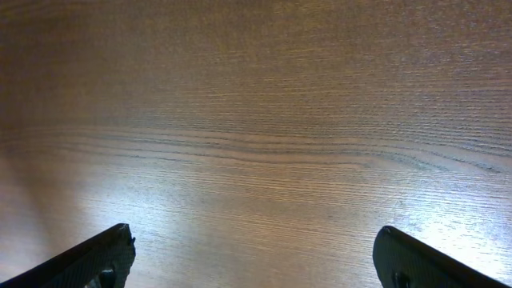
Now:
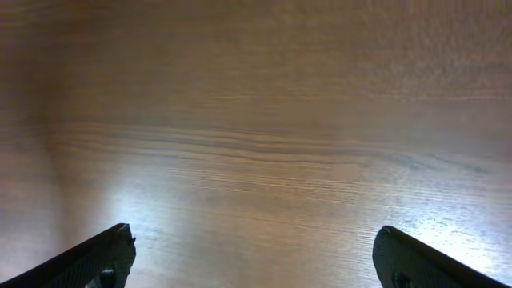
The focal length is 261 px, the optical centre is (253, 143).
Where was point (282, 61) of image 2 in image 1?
[272, 54]
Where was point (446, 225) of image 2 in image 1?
[454, 228]
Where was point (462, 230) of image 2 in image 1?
[471, 234]
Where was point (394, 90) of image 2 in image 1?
[396, 82]
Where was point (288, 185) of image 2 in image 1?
[283, 187]
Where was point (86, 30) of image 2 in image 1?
[66, 27]
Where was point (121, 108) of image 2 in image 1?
[108, 109]
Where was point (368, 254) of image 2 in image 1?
[370, 257]
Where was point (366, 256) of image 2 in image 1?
[367, 260]
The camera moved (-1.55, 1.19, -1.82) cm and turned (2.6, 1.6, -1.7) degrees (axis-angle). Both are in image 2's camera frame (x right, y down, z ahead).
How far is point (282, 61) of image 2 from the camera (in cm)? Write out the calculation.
In image 1: (272, 54)
Lens distortion: small
With the camera's turn undone = (272, 54) rotated by (-2.6, -1.6, 1.7) degrees = (267, 68)
Parallax in x = 267 - 282 = -15 px
Pixels from centre = 267 - 253 = 14 px
Depth = (focal length × move right - pixels from centre × move ahead) / parallax = (261 × (-1.55) - 14 × (-1.82)) / (-15) = (-404.55 - (-25.48)) / (-15) = -379.07 / (-15) = 25.3 cm
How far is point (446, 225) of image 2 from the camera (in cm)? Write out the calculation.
In image 1: (454, 228)
Lens distortion: small
With the camera's turn undone = (454, 228) rotated by (-2.6, -1.6, 1.7) degrees = (443, 245)
Parallax in y = 245 - 225 = 20 px
Pixels from centre = 245 - 143 = 102 px
Depth = (focal length × move down - pixels from centre × move ahead) / parallax = (261 × 1.19 - 102 × (-1.82)) / 20 = (310.59 - (-185.64)) / 20 = 496.23 / 20 = 24.8 cm
